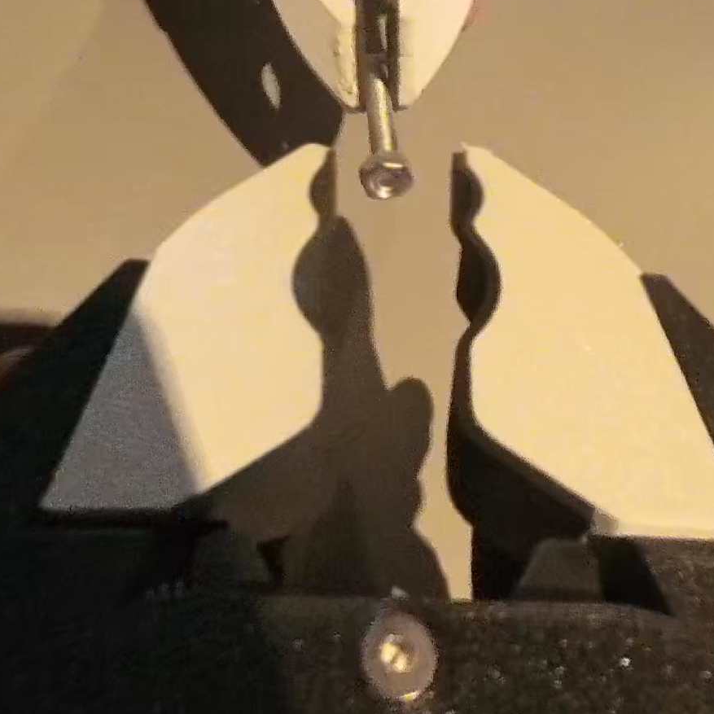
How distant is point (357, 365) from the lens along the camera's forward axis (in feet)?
0.635

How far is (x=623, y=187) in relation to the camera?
0.248 m

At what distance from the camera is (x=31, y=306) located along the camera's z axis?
16.8 cm

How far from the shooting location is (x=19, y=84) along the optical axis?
17.8 centimetres

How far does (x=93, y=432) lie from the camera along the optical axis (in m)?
0.074

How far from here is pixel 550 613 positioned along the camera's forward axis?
57 millimetres

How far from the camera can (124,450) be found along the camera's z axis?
2.86 inches

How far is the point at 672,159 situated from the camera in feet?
0.860
